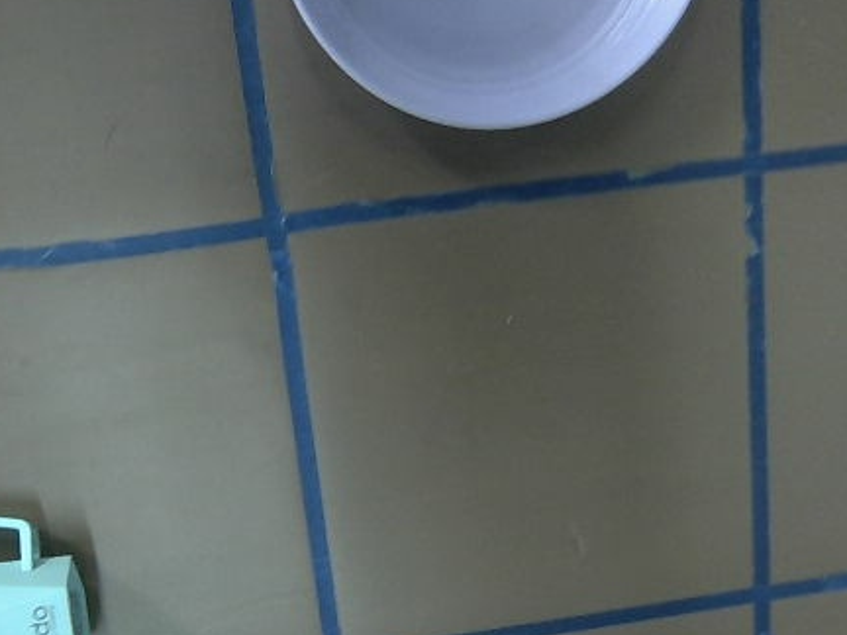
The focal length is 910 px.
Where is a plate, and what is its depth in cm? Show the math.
Pixel: (479, 26)
Opposite edges: (308, 26), (673, 26)
Size in the image = 673 − 308 = 365 px
Physical size ≈ 15.5 cm
Distance = focal length × physical size / size in the image = 910 × 15.5 / 365 = 38.6 cm
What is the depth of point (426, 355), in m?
0.429
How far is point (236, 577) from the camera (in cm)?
44.6
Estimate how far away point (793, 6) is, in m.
0.408
